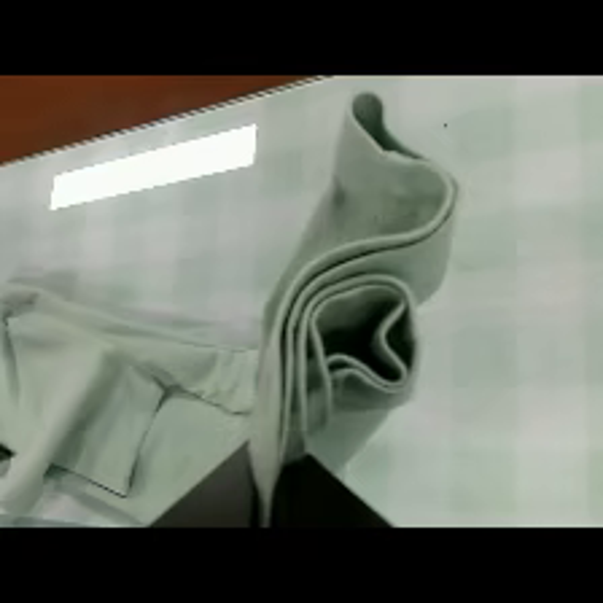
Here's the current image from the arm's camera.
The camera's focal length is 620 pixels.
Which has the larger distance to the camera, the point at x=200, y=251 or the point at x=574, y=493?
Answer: the point at x=200, y=251
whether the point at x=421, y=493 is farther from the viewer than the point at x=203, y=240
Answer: no
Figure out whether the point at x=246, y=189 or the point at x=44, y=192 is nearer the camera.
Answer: the point at x=246, y=189
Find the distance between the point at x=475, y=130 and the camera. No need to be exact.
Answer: 17 in
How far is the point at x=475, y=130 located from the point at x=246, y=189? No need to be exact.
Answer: 7 in
